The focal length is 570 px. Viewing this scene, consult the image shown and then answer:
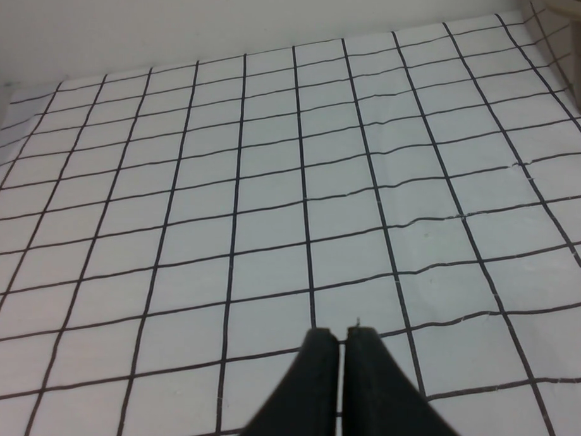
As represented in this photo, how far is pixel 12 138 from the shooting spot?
64.2 cm

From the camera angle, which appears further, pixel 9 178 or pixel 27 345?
pixel 9 178

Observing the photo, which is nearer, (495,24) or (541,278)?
(541,278)

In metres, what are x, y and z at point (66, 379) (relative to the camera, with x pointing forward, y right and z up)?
(0.375, -0.142, -0.103)

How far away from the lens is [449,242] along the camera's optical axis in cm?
39.2

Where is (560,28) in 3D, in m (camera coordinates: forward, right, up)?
(0.460, 0.222, 0.156)

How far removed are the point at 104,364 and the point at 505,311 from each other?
0.26 meters

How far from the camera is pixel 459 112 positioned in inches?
20.19

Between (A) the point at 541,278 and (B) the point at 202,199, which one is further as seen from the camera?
(B) the point at 202,199

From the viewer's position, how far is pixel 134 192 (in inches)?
20.57

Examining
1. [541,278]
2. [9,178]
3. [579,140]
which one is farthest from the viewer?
[9,178]

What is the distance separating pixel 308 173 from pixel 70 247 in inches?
8.04

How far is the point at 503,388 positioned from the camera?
0.988 feet

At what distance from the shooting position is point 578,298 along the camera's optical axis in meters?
0.33

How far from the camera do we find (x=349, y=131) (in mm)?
530

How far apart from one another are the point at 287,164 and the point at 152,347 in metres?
0.20

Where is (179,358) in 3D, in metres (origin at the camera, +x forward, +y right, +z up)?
(0.369, -0.070, -0.090)

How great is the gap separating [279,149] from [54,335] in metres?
0.24

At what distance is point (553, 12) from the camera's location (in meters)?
0.42

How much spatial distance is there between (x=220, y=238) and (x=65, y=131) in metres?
0.28

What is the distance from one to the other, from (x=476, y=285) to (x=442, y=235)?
52 millimetres

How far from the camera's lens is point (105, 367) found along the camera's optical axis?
1.235 feet

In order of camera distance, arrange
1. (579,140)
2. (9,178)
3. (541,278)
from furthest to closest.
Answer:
(9,178) > (579,140) > (541,278)
